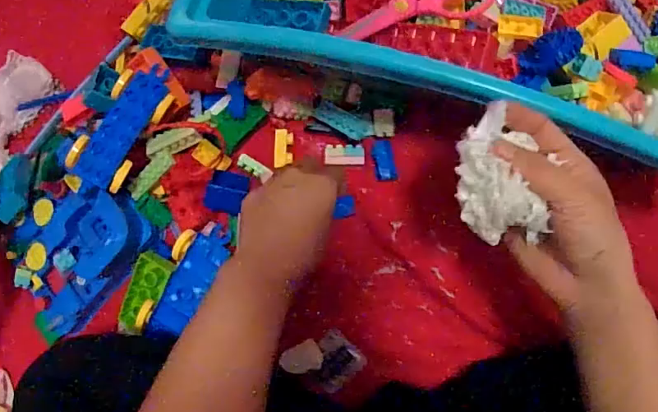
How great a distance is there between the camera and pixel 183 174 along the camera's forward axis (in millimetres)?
415

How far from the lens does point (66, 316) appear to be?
402mm

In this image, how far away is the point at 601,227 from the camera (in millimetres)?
244

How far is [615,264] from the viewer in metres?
0.244

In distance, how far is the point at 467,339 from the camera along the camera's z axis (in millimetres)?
408

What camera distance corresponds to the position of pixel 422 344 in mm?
412

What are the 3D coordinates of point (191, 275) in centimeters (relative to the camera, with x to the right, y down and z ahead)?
(-11.3, 5.2, 40.3)

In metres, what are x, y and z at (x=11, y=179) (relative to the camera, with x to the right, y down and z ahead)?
(-0.306, -0.047, 0.420)

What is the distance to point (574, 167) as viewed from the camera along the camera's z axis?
25.8 centimetres

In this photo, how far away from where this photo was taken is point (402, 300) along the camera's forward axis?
41.3 cm

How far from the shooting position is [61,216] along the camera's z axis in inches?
15.64

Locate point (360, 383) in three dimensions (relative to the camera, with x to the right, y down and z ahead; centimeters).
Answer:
(2.6, 15.4, 42.2)
